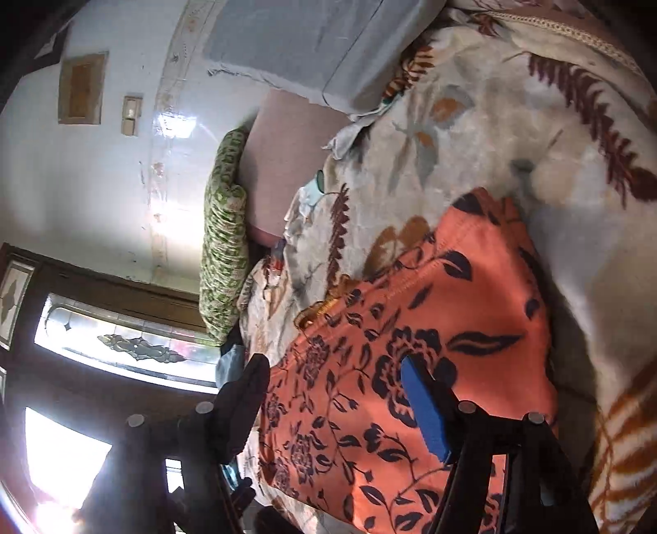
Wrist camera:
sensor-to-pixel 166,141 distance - 66.7 centimetres
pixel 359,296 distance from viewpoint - 26.9 centimetres
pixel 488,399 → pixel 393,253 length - 19.1 centimetres
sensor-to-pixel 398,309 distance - 19.5 centimetres
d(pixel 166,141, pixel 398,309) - 99.8 centimetres
